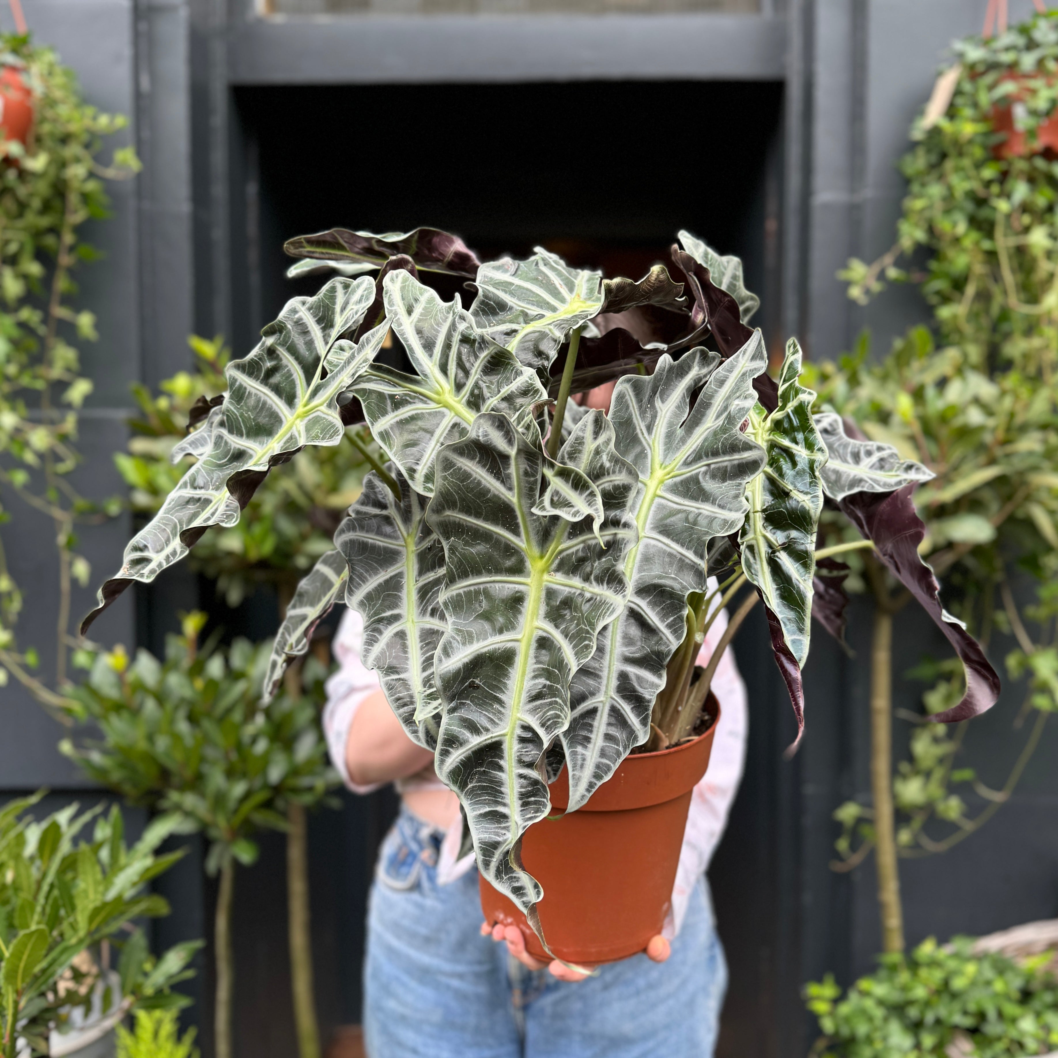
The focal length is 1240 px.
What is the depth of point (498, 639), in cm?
95.9
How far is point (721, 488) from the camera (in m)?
0.970
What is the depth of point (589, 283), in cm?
106.5
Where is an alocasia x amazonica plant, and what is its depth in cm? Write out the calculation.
Position in the image: (543, 502)
Opposite edges: (200, 419), (993, 673)
Span in pixels = sqrt((993 - 200)^2 + (673 - 419)^2) = 833 px
True span ≈ 67.0 cm
Distance = focal length * true span / span in pixels = 1240 * 67.0 / 833 = 99.7 cm
